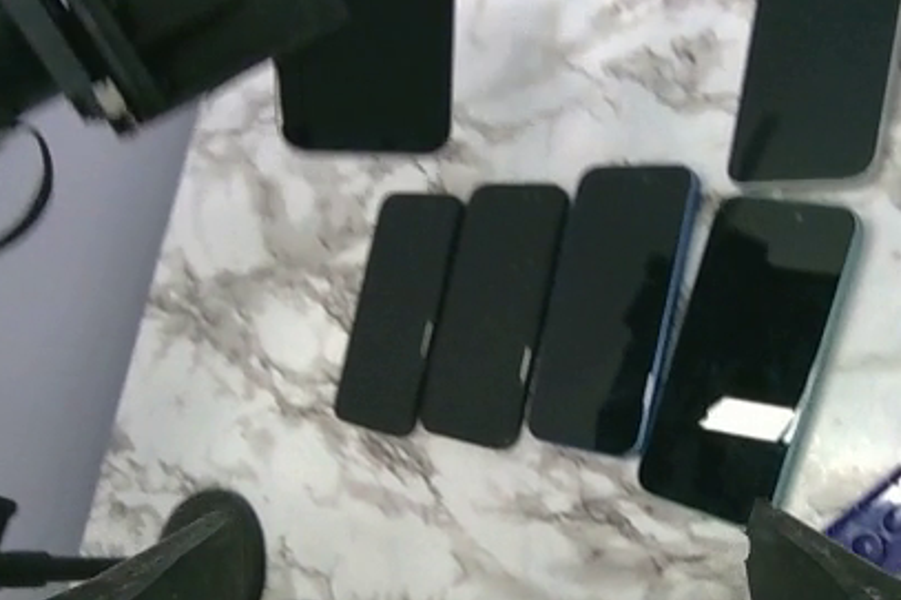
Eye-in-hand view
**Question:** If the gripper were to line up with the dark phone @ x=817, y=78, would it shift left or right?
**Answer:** right

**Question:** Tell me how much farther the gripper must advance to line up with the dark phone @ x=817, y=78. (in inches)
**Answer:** 11.3

